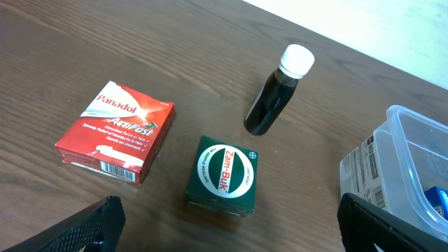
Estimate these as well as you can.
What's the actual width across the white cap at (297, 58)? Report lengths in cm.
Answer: About 2.9 centimetres across.
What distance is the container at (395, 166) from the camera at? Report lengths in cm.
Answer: Depth: 20.8 centimetres.
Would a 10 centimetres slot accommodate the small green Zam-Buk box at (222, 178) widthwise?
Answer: Yes
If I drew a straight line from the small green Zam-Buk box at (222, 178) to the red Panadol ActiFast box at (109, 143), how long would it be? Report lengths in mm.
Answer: ~104 millimetres
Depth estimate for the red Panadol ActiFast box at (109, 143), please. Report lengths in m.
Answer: Looks like 0.194 metres.
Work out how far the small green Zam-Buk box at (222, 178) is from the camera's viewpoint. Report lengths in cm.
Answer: Approximately 21.1 centimetres.
